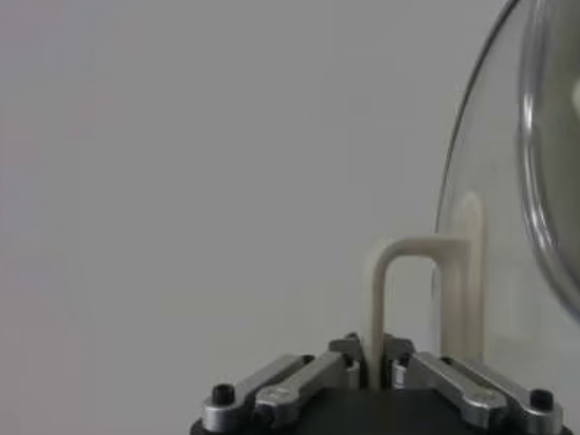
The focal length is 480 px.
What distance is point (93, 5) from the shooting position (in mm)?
615

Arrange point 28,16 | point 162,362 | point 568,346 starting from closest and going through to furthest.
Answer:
1. point 568,346
2. point 162,362
3. point 28,16

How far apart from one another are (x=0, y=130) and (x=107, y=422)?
372mm

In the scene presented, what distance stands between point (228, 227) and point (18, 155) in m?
0.270

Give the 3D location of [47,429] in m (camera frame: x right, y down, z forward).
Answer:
(-0.282, 0.249, 0.599)

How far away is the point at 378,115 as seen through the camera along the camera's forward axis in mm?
563

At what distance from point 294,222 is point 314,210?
0.028m

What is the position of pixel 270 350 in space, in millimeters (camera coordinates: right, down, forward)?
(-20, 153, 564)

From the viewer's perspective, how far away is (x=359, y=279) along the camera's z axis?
552mm

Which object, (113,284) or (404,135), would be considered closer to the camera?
(404,135)

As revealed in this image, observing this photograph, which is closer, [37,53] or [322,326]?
[322,326]

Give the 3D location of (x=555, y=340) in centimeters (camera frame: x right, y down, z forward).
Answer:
(29.4, 13.6, 50.0)

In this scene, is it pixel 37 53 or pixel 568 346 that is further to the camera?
pixel 37 53

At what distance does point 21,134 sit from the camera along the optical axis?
625 millimetres

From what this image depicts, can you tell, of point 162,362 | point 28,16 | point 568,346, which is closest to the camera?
point 568,346

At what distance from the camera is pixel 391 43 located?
0.560 metres

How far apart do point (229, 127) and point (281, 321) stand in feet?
0.772

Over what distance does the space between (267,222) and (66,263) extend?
24.5cm

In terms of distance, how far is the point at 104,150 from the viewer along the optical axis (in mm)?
605

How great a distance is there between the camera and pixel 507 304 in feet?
1.687

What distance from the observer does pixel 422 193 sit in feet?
1.793

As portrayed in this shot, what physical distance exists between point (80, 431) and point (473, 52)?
0.640 m

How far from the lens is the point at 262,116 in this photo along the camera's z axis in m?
0.584
